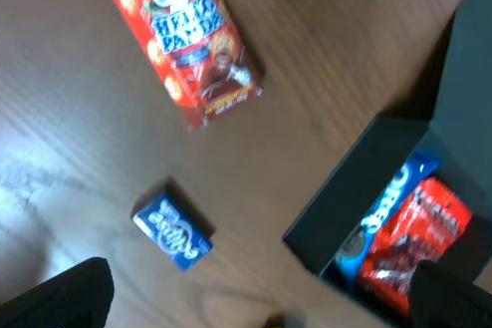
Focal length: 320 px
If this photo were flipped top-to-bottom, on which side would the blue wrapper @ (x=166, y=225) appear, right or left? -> left
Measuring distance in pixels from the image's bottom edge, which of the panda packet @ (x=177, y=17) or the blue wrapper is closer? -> the blue wrapper
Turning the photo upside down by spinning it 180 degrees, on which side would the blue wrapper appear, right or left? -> right
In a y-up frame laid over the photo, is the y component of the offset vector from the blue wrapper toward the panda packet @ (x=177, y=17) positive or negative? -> positive
